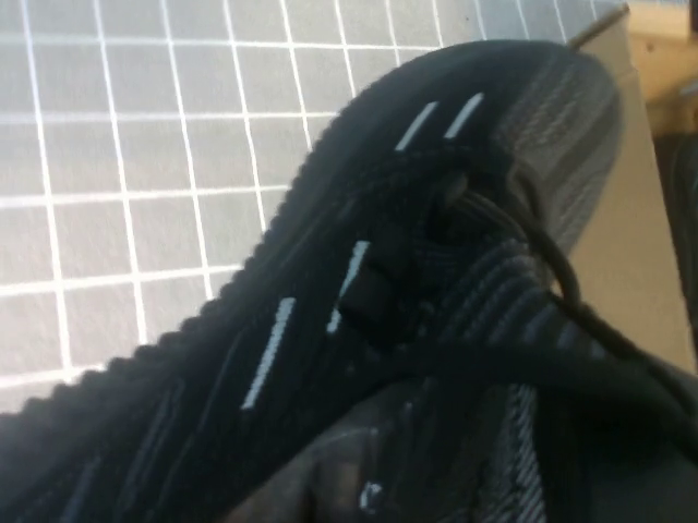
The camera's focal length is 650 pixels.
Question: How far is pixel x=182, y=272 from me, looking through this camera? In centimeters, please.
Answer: Approximately 37.9 centimeters.

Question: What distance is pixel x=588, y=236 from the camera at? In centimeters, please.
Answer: Roughly 40.8 centimeters from the viewpoint.

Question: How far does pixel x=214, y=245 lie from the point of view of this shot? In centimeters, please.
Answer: Roughly 38.9 centimeters from the viewpoint.

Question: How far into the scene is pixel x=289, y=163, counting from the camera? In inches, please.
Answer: Approximately 16.5 inches.

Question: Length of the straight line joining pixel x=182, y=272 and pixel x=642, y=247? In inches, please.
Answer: Roughly 10.3 inches.

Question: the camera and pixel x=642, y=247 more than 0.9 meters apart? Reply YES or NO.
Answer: NO

